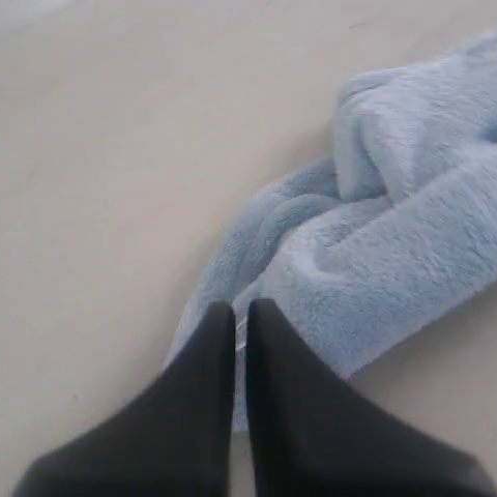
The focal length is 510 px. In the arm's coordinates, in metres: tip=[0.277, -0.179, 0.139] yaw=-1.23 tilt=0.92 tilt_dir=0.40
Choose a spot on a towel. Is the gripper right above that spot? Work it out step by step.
Towel: pixel (407, 217)
Spot straight below the gripper: (264, 456)
Offset right in the image ~ 0.073 m
Offset up in the image ~ 0.098 m
Image right, in the arm's axes = (cos(yaw), sin(yaw)) = (cos(-1.23), sin(-1.23)) = (0.334, -0.942)
Image up, in the arm's axes = (-sin(yaw), cos(yaw)) = (0.942, 0.334)
Move = offset right * image right + offset up * image up = 0.073 * (0.334, -0.942) + 0.098 * (0.942, 0.334) = (0.117, -0.036) m
Target = tip + move = (0.277, -0.179) + (0.117, -0.036) = (0.394, -0.215) m
Distance to move = sqrt(0.117**2 + (-0.036)**2) = 0.122 m
Lined up (within 0.02 m)? 0.122 >= 0.02, so no
